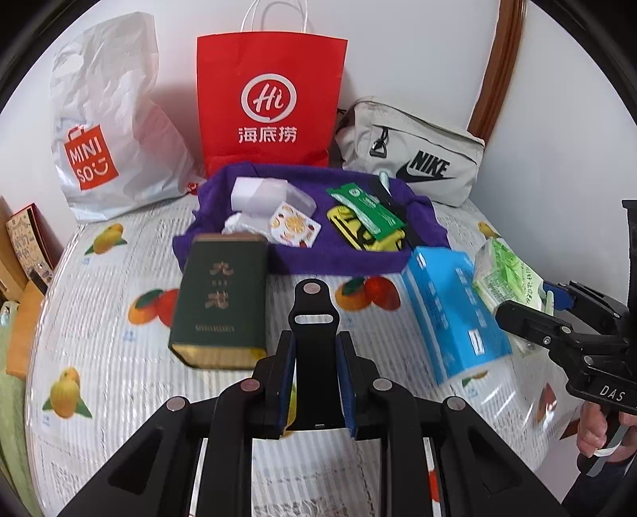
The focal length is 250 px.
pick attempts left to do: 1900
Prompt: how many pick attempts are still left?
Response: there are 1900 pick attempts left to do.

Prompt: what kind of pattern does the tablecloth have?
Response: it has colorful fruit printed over lines of text on a whitish background.

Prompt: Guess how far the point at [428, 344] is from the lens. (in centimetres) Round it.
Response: The depth is 25 cm.

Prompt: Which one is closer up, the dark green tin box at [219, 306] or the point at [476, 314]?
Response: I'd say the dark green tin box at [219, 306].

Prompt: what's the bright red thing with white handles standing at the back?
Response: a paper shopping bag

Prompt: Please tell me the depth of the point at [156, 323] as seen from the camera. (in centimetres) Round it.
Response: Roughly 22 cm from the viewpoint.

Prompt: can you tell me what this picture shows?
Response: a black gripper reaches over a fruit-print tablecloth holding shopping bags, a white nike bag, a purple cloth with small packages, a dark green box and a blue packet, with a hand holding part of another device on the right.

